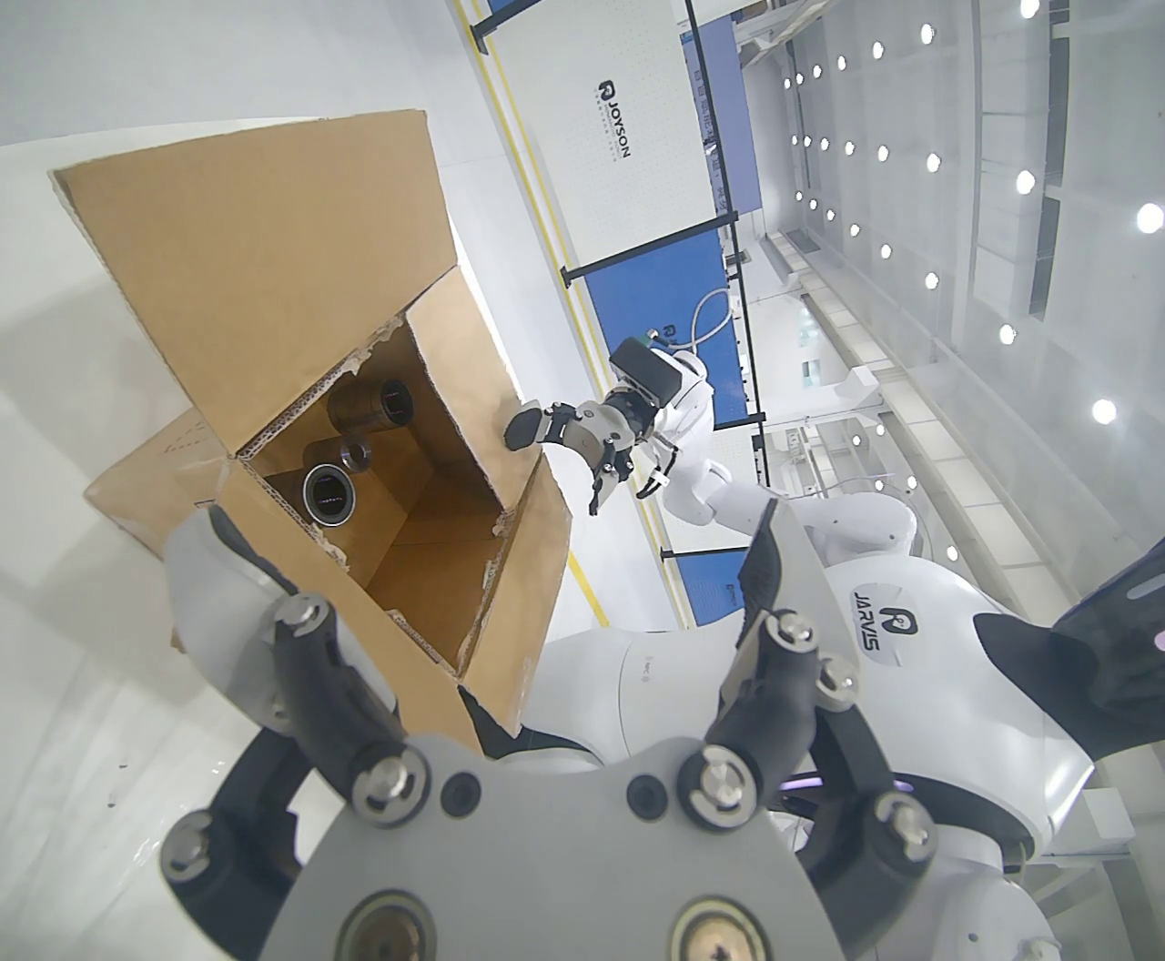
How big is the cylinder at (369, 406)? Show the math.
Real span: about 8.3 cm
Edge pixels: (328, 406), (412, 406)
Span in the image = 412 - 328 = 84 px
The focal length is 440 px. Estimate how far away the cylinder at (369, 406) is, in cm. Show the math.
Depth = focal length * real span / span in the image = 440 * 8.3 / 84 = 43.5 cm
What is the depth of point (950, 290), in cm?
462.8
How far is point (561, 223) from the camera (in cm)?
275.6
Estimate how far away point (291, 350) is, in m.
0.226
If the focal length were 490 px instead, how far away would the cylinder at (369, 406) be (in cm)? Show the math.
Depth = focal length * real span / span in the image = 490 * 8.3 / 84 = 48.4 cm
